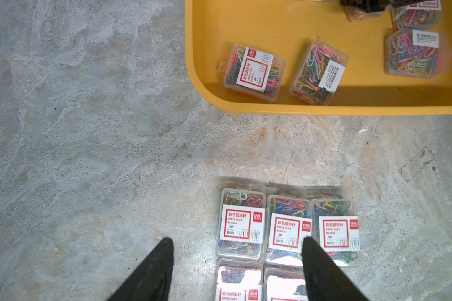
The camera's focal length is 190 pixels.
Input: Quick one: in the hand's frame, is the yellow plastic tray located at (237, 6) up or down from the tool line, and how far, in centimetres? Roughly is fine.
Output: It's 13 cm up.
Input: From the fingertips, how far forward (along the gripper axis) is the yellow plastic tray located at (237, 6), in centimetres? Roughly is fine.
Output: 25 cm ahead.
